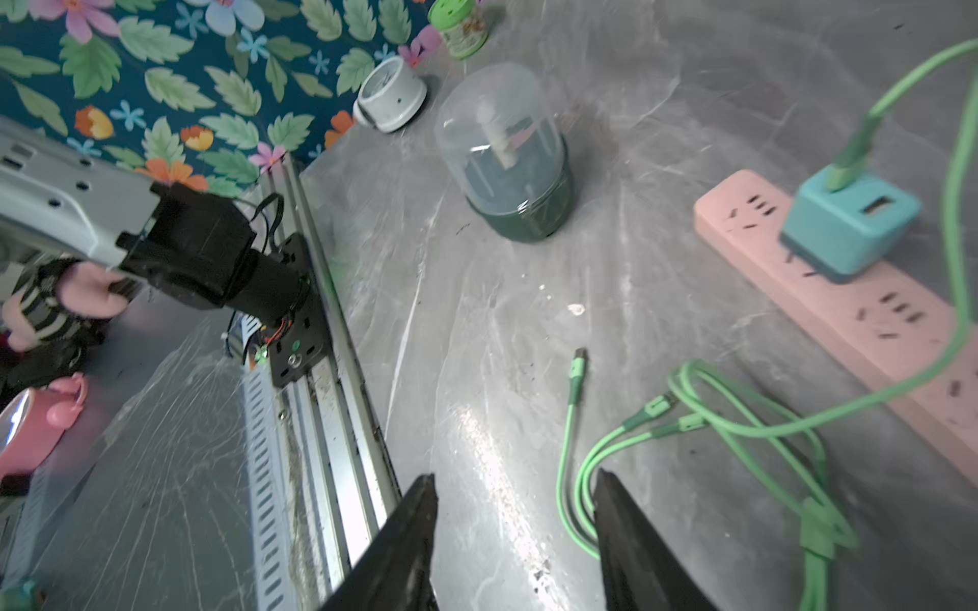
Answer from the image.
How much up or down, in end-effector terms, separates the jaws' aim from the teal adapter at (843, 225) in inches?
Target offset 1.7 in up.
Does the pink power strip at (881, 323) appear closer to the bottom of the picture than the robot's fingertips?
No.
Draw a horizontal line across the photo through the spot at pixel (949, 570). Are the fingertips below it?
No.
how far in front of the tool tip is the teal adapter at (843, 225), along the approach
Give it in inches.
Still 3.8 in.
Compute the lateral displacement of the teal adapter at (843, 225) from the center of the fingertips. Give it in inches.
6.2 in to the right.
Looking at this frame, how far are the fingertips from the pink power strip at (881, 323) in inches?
Close to 8.1 in.
